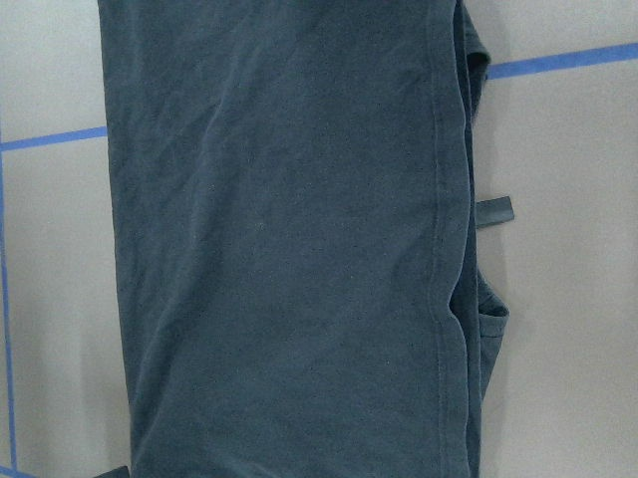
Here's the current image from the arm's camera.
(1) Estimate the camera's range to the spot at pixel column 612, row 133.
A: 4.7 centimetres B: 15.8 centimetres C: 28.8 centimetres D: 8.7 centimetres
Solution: C: 28.8 centimetres
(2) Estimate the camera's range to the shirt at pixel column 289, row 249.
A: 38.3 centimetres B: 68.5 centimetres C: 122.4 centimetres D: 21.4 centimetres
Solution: A: 38.3 centimetres
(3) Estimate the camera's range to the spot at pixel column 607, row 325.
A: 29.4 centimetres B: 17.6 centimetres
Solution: A: 29.4 centimetres
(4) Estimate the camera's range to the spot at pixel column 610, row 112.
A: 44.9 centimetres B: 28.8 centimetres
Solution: B: 28.8 centimetres
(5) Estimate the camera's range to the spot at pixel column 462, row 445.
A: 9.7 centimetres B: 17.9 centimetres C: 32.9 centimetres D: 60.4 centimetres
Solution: C: 32.9 centimetres
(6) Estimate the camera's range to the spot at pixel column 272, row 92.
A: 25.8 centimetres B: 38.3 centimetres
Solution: B: 38.3 centimetres
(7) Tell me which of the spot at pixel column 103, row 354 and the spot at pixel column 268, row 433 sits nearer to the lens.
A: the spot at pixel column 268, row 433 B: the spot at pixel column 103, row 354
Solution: A: the spot at pixel column 268, row 433
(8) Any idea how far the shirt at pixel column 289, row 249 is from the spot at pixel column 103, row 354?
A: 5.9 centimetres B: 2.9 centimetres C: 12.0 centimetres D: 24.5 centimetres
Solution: D: 24.5 centimetres
